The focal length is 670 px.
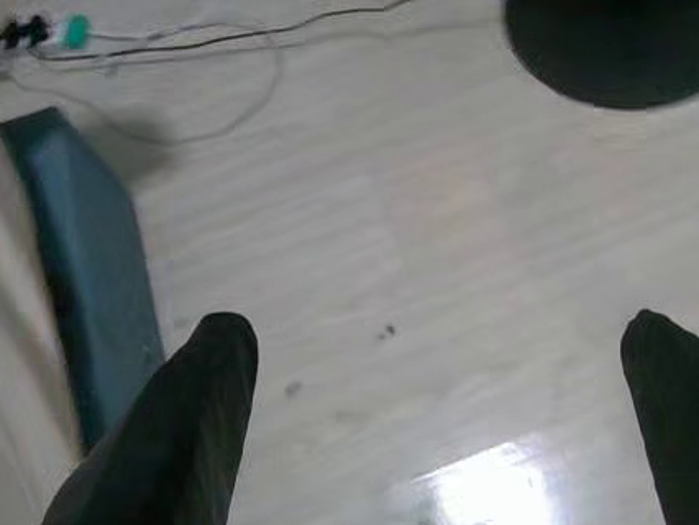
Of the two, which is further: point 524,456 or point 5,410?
point 524,456

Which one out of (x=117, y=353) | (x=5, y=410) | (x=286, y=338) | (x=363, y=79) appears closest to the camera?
(x=5, y=410)

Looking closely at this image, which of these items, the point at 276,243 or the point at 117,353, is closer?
the point at 117,353

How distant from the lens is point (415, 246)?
0.828 metres

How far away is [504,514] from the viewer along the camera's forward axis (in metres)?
0.692

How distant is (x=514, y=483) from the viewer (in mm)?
700

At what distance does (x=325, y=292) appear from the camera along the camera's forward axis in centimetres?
82.6

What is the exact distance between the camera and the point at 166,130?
37.53 inches

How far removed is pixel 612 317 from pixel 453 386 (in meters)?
0.201

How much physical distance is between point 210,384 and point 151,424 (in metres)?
0.010

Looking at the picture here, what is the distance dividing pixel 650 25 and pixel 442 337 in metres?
0.511

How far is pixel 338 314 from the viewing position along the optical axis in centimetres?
81.3

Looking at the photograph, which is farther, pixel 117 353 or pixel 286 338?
pixel 286 338

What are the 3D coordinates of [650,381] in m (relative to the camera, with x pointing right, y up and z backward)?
(0.043, -0.017, -0.093)

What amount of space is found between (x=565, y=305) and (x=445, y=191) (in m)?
0.209

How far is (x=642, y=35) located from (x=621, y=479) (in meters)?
0.571

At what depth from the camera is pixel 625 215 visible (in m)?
0.798

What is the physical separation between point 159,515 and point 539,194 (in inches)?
31.88

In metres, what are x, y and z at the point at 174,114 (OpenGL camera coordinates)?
(-0.252, 0.215, -0.962)

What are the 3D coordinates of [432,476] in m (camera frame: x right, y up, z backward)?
(0.090, -0.230, -0.720)

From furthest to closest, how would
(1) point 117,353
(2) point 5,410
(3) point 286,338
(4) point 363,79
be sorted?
(4) point 363,79
(3) point 286,338
(1) point 117,353
(2) point 5,410

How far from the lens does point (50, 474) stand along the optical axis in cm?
45.6

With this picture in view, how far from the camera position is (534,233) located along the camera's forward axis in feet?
2.654
